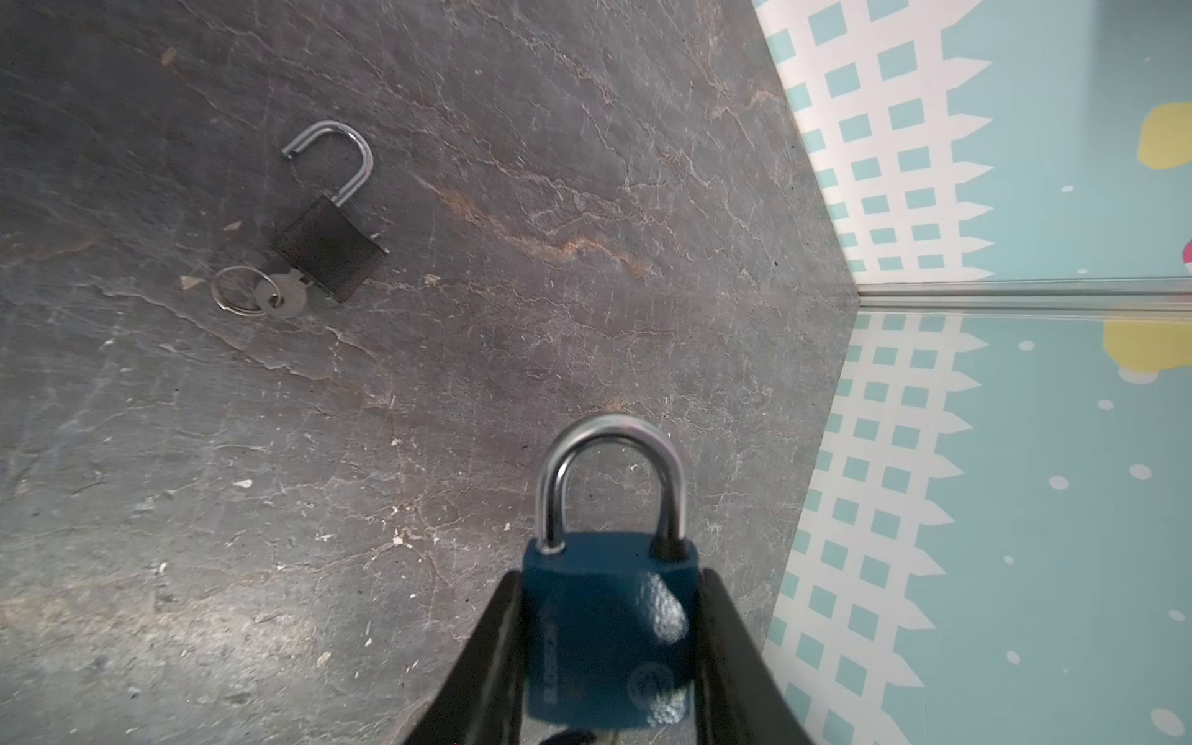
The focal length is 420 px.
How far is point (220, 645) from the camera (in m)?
0.170
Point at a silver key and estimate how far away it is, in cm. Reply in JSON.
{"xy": [283, 306], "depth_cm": 17.3}
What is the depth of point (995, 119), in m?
0.424
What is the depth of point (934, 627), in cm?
49.0
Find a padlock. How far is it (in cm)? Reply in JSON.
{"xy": [610, 585], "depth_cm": 8.3}
